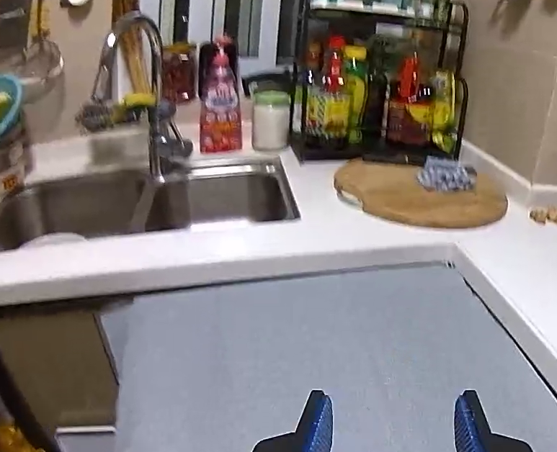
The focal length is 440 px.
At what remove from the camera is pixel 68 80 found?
1.019 meters

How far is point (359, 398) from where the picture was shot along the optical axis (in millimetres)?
456

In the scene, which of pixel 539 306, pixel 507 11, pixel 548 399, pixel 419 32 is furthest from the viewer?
pixel 419 32

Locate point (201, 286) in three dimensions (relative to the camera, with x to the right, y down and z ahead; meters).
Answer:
(-0.118, 0.087, 0.655)

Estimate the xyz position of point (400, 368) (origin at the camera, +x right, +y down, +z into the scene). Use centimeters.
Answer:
(14.2, 17.0, 49.0)

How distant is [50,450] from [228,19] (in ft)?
3.629

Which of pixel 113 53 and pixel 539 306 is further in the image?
pixel 113 53

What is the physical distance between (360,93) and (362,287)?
553 mm

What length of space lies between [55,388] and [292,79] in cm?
89.1

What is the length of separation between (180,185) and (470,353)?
0.727m

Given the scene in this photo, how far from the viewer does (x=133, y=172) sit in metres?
1.040

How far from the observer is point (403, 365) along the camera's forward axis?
495mm

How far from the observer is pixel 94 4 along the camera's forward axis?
952 millimetres

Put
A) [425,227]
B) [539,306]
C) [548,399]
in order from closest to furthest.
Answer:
[548,399], [539,306], [425,227]

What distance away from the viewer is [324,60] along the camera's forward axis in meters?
0.977

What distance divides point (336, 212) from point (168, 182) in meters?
0.427

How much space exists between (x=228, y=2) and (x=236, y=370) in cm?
98.3

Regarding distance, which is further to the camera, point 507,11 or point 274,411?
point 507,11

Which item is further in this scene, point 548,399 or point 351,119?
point 351,119

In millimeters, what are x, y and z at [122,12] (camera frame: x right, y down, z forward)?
(-433, -552, 1008)

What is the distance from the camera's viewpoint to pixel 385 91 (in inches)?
40.90

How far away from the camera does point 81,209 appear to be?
1038 mm

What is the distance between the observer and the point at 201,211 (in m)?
1.015
